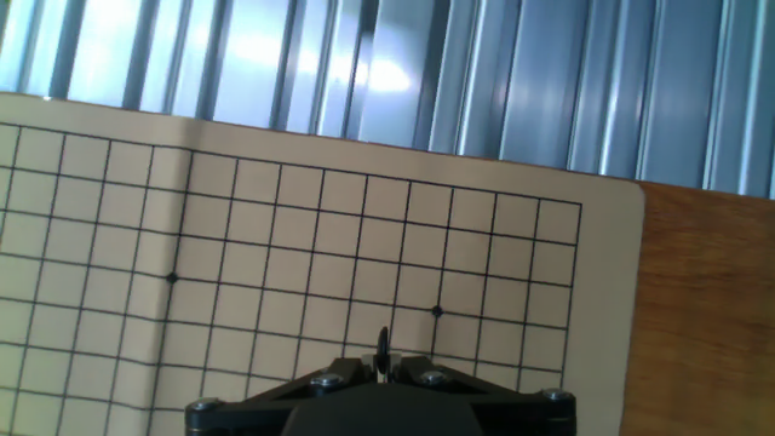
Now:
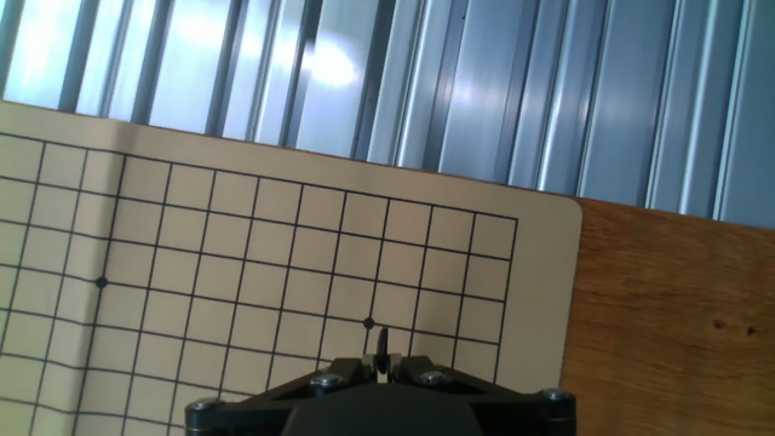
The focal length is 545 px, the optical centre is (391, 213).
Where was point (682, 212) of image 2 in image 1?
[741, 193]
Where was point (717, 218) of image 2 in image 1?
[773, 198]
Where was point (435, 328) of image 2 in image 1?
[503, 315]
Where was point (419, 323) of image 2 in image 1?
[487, 311]
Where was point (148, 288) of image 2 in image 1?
[218, 283]
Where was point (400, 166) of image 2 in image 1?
[461, 155]
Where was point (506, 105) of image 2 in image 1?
[564, 97]
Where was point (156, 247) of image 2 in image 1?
[226, 242]
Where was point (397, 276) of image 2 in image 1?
[464, 264]
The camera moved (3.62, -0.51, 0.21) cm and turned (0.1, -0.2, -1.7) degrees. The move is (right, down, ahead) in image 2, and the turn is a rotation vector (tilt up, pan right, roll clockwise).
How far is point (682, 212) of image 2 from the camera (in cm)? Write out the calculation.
In image 1: (741, 193)
Lens distortion: small
Corrected for the turn = (741, 193) rotated by (-0.1, 0.2, 1.7) degrees = (744, 204)
Parallax in x = 744 - 682 = 62 px
Pixels from centre = 744 - 391 = 353 px
Depth = (focal length * move right - pixels from centre * move ahead) / parallax = (545 * 3.62 - 353 * 0.21) / 62 = (1972.9 - 74.13) / 62 = 1898.77 / 62 = 30.6 cm
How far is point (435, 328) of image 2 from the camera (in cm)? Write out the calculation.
In image 1: (503, 315)
Lens distortion: small
Corrected for the turn = (503, 315) rotated by (-0.1, 0.2, 1.7) degrees = (502, 319)
Parallax in x = 502 - 435 = 67 px
Pixels from centre = 502 - 391 = 111 px
Depth = (focal length * move right - pixels from centre * move ahead) / parallax = (545 * 3.62 - 111 * 0.21) / 67 = (1972.9 - 23.31) / 67 = 1949.59 / 67 = 29.1 cm
